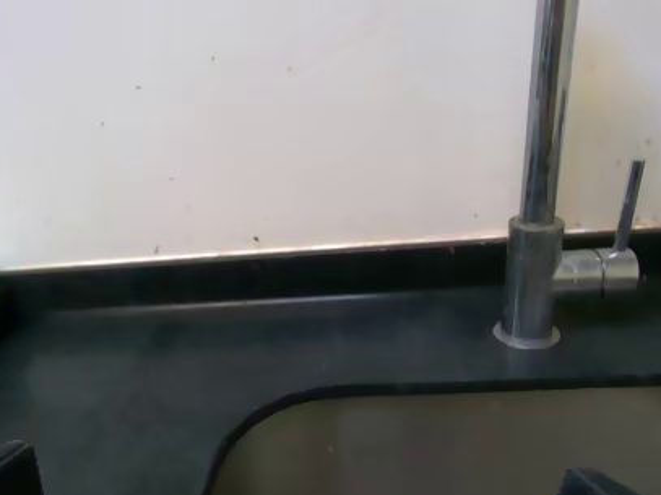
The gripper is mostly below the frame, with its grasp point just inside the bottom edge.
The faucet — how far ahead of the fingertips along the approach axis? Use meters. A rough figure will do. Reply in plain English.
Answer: That'd be 0.28 m.
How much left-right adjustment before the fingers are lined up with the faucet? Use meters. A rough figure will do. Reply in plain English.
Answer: 0.17 m to the right, approximately.
